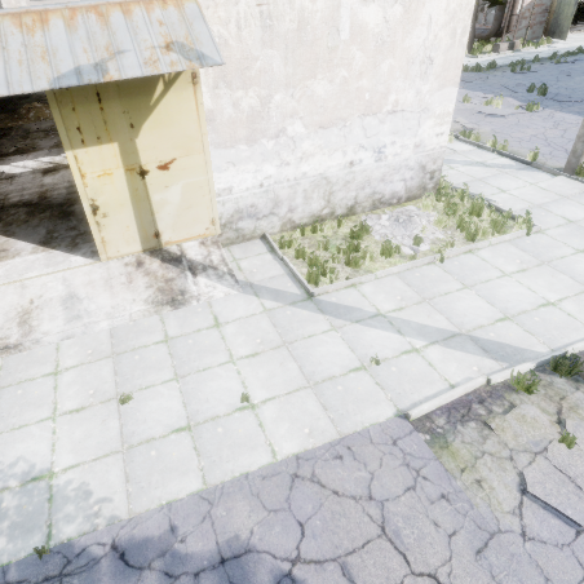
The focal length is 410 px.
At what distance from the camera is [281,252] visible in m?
9.72

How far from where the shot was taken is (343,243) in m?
9.64

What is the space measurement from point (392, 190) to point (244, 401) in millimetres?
7452

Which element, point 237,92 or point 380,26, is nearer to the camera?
point 237,92

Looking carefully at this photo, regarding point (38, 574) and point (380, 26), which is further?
point (380, 26)

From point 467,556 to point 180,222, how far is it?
7.70 metres

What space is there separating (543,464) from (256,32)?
8445mm

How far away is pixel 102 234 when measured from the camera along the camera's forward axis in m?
8.66

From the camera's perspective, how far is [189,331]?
7845 mm

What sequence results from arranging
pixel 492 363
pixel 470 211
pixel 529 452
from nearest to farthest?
pixel 529 452 → pixel 492 363 → pixel 470 211

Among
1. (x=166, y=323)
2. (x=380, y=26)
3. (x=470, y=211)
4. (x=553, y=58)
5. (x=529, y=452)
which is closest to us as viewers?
(x=529, y=452)

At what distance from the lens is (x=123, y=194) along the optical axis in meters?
8.36

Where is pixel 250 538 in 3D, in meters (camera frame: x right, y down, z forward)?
(-0.53, 2.91, 5.08)

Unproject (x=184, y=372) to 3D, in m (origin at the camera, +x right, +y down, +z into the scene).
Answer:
(-1.89, 1.38, 7.04)

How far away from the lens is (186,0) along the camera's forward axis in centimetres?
674

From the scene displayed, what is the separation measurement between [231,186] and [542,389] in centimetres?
693

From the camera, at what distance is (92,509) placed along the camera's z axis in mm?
5250

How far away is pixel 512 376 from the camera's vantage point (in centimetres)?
687

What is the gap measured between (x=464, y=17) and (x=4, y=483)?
40.9 feet

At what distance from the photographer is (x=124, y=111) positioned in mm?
7480

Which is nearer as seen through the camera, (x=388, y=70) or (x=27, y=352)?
(x=27, y=352)

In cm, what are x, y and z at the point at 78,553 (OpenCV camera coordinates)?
(-258, 312, 486)

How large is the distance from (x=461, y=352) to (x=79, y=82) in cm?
747
